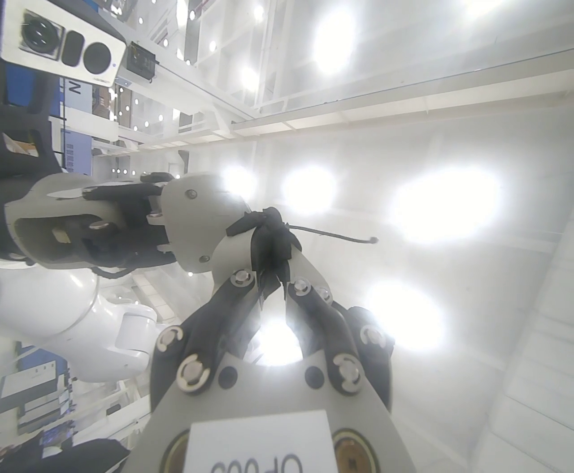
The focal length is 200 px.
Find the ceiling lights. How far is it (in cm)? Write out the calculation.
Location: (332, 37)
Endpoints: (315, 38), (353, 46)
Size in pixels = sqrt((353 - 315)^2 + (46 - 38)^2) = 39 px
Actual size: about 78.9 cm
Depth = focal length * actual size / size in pixels = 200 * 78.9 / 39 = 404.6 cm
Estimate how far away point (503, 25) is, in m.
2.717
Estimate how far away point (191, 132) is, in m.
5.884
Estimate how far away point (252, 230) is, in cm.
10.5
